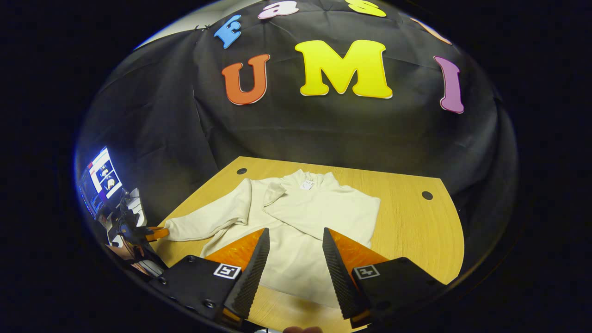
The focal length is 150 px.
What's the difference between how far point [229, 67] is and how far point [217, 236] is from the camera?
18.5 centimetres
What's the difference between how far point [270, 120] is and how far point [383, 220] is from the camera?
28.4 centimetres
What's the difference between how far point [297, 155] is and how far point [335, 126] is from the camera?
15.5 centimetres
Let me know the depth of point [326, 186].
56.5 centimetres
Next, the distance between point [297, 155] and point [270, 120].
23.6 centimetres
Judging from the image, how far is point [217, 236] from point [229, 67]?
87.4 centimetres
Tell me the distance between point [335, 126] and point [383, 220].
44.5 centimetres
